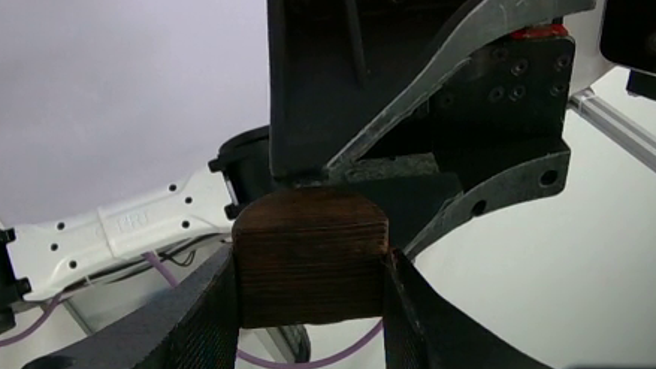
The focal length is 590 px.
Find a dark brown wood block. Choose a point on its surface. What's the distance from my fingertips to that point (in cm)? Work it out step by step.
Where the fingertips would meet: pixel (310, 252), depth ~ 14.9 cm
Dark brown wood block: pixel (311, 254), depth ~ 13.2 cm
Ahead = object depth - fingertip depth = 13.2 - 14.9 = -1.7 cm
Right of the fingertips ~ 0.1 cm
Down from the fingertips ~ -0.2 cm
Distance = sqrt(ahead**2 + right**2 + down**2) = sqrt((-1.7)**2 + 0.1**2 + (-0.2)**2) = 1.7 cm
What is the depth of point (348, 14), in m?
0.17
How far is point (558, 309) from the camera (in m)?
1.39
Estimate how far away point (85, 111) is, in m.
0.76
